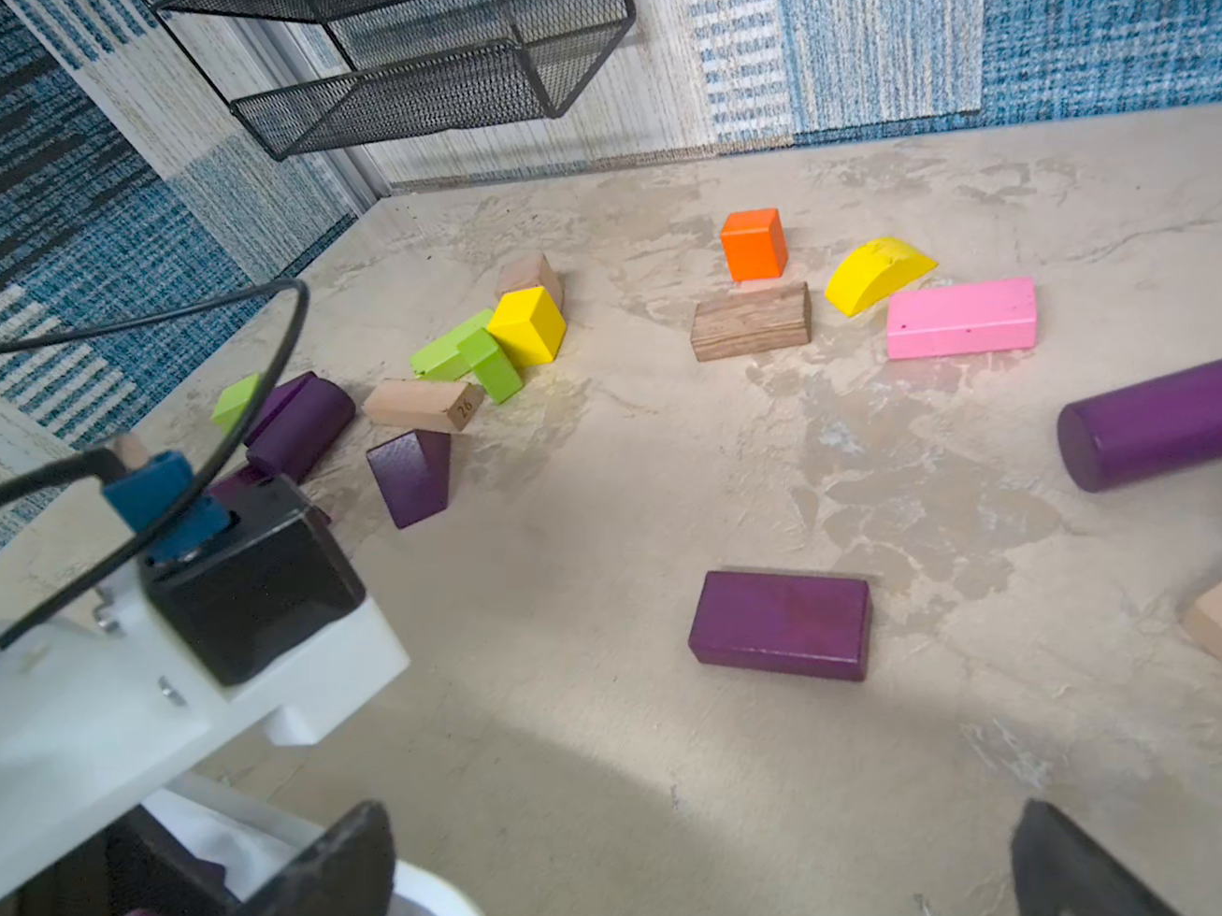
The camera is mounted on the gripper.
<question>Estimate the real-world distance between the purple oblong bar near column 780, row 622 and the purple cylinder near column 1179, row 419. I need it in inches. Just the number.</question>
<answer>5.6</answer>
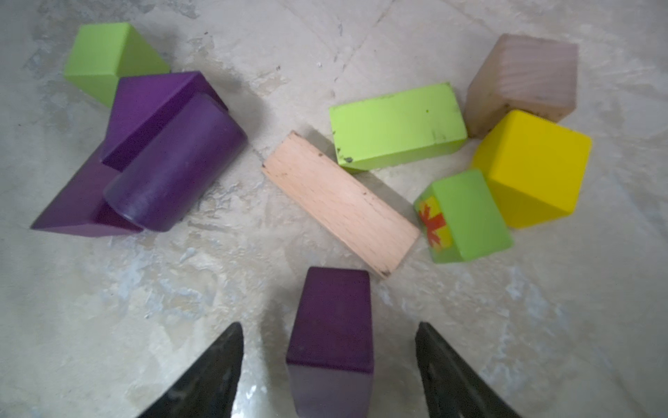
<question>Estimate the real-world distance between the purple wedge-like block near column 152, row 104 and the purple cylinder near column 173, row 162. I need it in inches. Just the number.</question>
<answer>1.1</answer>
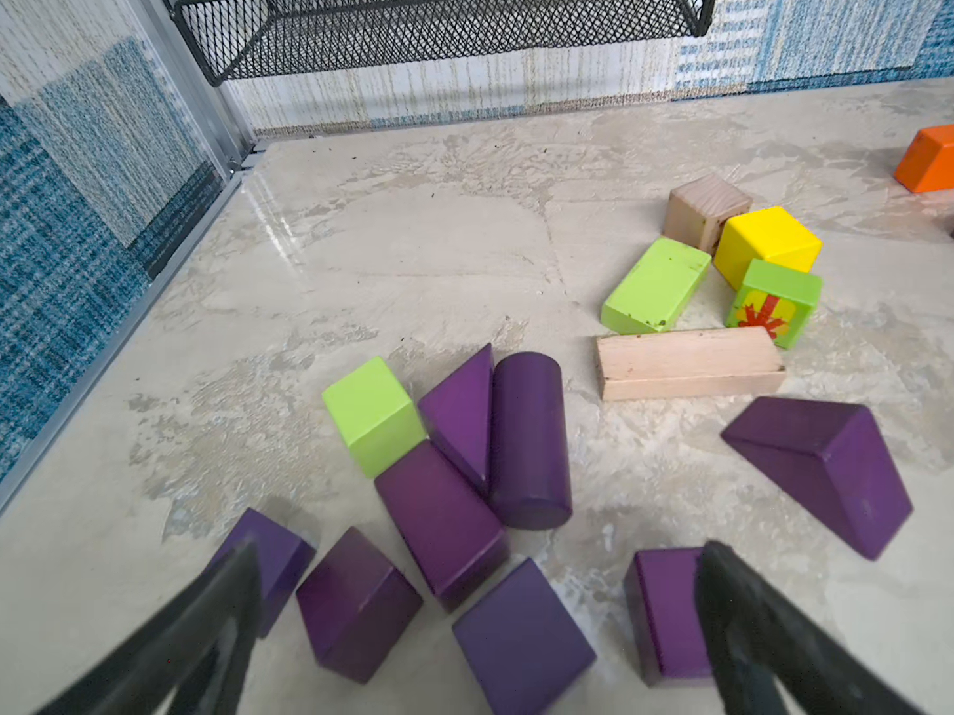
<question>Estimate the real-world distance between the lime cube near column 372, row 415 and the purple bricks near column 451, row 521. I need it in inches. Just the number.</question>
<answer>1.9</answer>
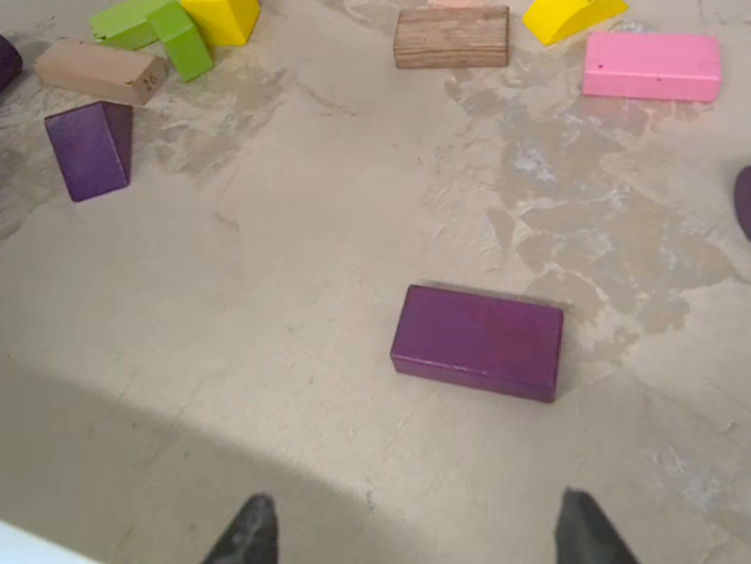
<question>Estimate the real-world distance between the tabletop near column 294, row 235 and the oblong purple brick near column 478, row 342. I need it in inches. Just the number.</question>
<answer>4.0</answer>
